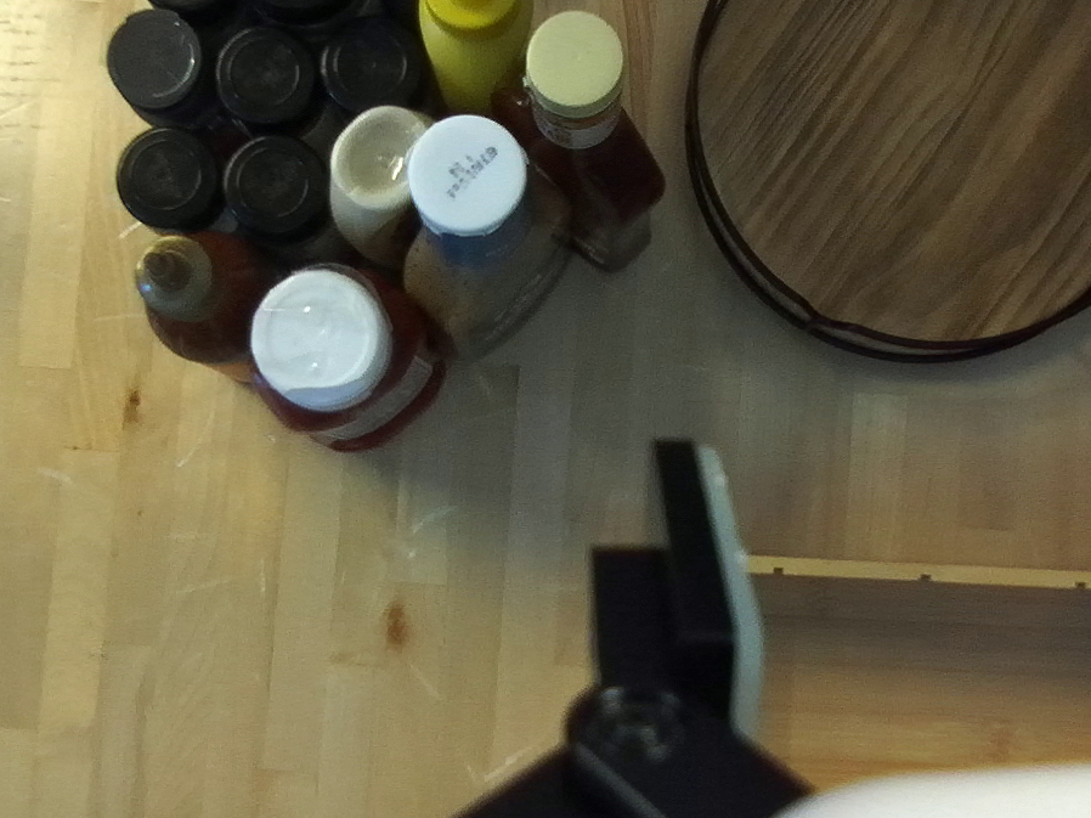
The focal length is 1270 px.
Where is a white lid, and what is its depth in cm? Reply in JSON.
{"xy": [318, 332], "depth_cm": 49.4}
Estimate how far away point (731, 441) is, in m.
0.642
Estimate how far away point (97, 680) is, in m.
0.637
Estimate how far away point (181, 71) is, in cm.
54.0
